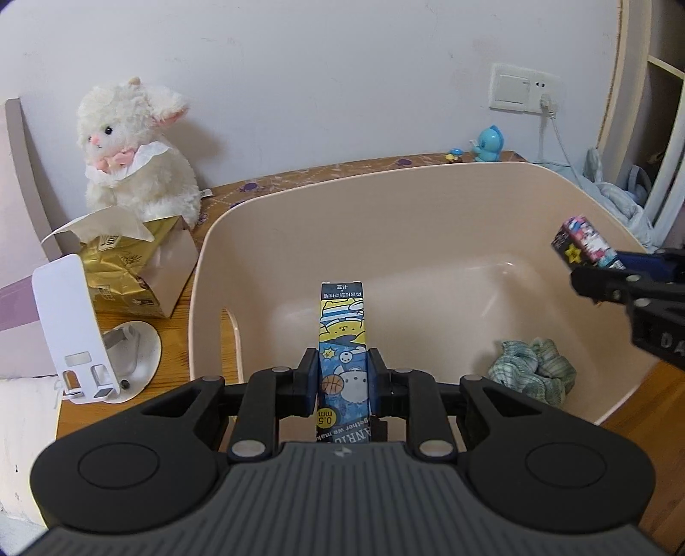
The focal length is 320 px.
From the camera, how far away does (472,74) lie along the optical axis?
42.4cm

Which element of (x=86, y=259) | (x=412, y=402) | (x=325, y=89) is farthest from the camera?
(x=325, y=89)

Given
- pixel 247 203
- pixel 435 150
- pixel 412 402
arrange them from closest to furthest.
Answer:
pixel 412 402
pixel 247 203
pixel 435 150

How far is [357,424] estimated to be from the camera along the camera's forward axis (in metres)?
0.122

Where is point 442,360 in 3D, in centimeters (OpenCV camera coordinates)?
(8.0, 6.6, 24.6)

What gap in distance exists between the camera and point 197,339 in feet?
0.440

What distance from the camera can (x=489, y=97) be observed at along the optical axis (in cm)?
45.8

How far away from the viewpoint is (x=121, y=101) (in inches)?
10.18

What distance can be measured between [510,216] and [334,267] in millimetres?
178

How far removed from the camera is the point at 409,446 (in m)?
0.063

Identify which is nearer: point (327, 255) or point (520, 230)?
point (327, 255)

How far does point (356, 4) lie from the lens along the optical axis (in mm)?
319

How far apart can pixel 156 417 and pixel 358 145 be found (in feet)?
1.619

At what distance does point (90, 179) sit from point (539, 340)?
0.515 metres

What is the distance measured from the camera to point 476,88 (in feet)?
1.459

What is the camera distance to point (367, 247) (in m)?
0.264

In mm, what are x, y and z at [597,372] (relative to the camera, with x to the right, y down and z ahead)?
(219, 81, 202)

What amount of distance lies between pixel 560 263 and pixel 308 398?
270mm

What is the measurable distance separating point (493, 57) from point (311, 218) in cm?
46.8

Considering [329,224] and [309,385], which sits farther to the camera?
[329,224]

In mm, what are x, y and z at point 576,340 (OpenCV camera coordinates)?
(213, 57, 233)

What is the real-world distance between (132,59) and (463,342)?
53.1 cm
